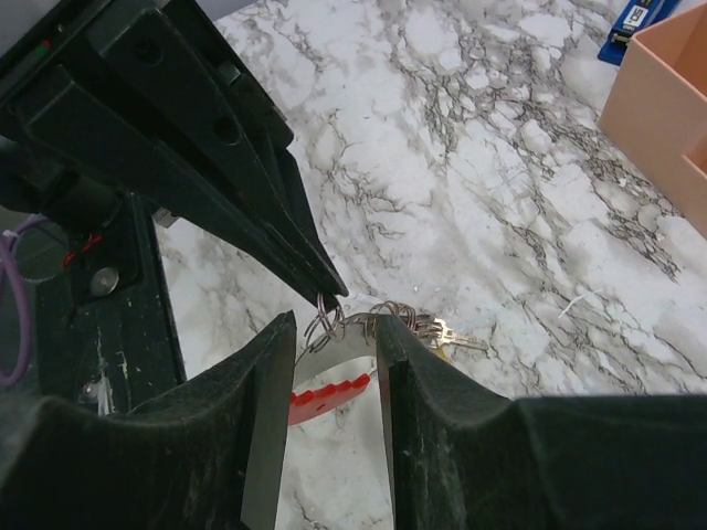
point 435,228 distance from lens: 0.373 m.
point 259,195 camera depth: 0.158 m.
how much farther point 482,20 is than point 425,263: 0.110 m.
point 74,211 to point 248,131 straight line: 0.314 m.
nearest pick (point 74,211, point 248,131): Point 248,131.
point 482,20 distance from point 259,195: 0.433 m.
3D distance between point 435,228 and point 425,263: 0.035 m.
